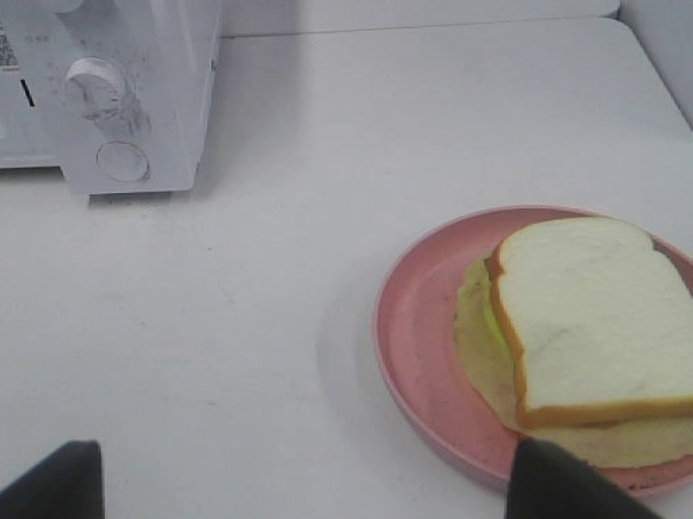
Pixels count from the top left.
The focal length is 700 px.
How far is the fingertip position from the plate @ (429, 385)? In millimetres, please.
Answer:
300
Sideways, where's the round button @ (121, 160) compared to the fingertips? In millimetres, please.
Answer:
left: 123
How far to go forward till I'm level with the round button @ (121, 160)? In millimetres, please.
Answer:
404
